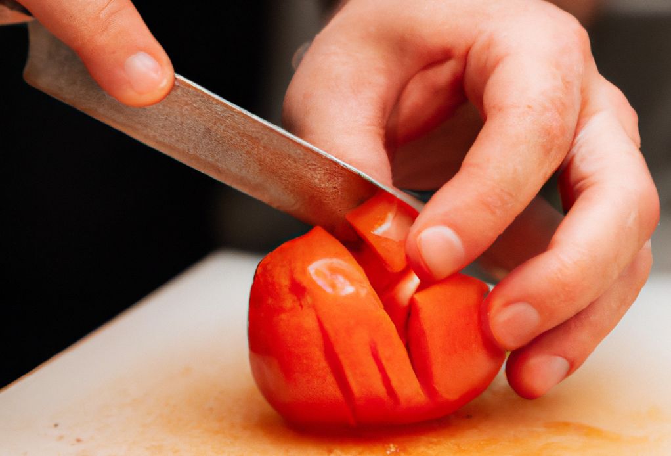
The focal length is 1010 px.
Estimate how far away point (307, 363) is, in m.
0.28
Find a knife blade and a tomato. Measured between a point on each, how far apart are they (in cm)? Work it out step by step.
Knife blade: pixel (214, 141), depth ≈ 29.1 cm
Tomato: pixel (365, 328), depth ≈ 27.9 cm
Gap across the image ≈ 6.8 cm
Depth gap = 29.1 - 27.9 = 1.2 cm
Distance = √(gap across the image² + depth gap²) = √(6.8² + 1.2²) = 6.9 cm
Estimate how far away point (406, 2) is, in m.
0.35
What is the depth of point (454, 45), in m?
0.34
